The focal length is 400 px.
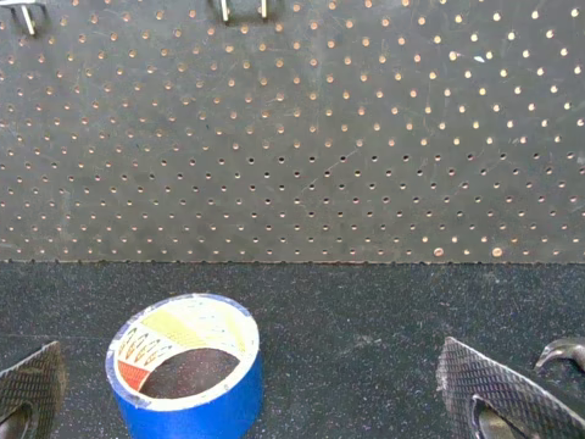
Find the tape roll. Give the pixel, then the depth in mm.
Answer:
[184,367], 281 mm

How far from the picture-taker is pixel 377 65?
0.996 ft

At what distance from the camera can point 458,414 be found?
0.094 meters

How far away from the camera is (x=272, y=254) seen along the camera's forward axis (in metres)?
0.380

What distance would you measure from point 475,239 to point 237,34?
26.6 cm

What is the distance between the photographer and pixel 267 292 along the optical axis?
35.0cm

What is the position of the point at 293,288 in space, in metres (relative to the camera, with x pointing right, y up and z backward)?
(0.000, -0.061, -0.353)

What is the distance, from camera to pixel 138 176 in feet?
1.133

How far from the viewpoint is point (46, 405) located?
0.083 meters

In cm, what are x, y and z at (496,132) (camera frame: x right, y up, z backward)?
(15.7, 6.8, -32.6)

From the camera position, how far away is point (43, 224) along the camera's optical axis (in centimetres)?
36.8

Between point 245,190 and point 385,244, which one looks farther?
point 385,244

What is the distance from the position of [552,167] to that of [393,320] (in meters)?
0.177

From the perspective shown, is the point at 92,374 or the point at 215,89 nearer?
the point at 92,374

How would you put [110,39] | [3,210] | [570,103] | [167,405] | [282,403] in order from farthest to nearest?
[3,210]
[570,103]
[110,39]
[282,403]
[167,405]

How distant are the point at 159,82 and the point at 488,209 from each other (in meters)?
0.293

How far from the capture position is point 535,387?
0.249 feet

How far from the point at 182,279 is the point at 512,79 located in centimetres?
31.1
